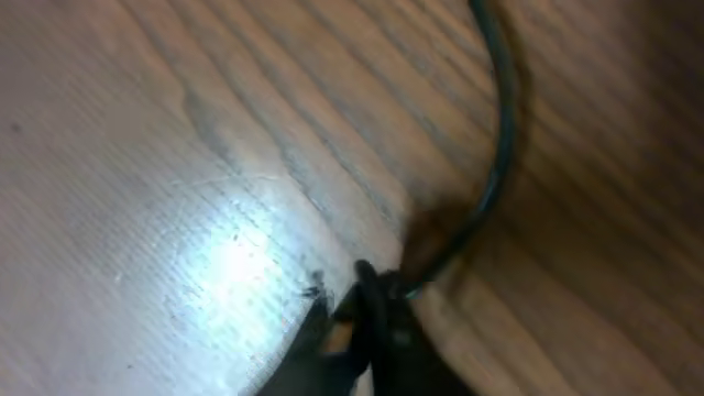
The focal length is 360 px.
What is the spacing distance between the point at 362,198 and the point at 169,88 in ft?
0.283

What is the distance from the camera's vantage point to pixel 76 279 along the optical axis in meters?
0.158

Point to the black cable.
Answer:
(503, 157)

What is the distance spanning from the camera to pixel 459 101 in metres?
0.120

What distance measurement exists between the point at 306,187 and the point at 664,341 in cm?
13.3

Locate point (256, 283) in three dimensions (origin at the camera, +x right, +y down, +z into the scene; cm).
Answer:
(-3.7, 3.5, 14.2)

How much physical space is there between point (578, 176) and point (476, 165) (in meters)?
0.032

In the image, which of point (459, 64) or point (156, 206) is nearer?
point (459, 64)

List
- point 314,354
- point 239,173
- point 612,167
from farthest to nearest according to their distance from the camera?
point 239,173 > point 612,167 > point 314,354

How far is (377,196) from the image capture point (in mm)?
129

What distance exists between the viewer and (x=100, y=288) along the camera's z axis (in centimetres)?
15.6

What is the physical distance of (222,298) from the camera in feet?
0.478

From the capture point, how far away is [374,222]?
130 mm

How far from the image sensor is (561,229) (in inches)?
4.69

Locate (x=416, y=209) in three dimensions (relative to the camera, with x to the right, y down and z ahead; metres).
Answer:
(0.024, 0.005, 0.127)

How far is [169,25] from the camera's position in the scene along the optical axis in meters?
0.135

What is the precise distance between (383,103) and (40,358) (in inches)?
7.75

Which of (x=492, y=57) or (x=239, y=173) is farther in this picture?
(x=239, y=173)
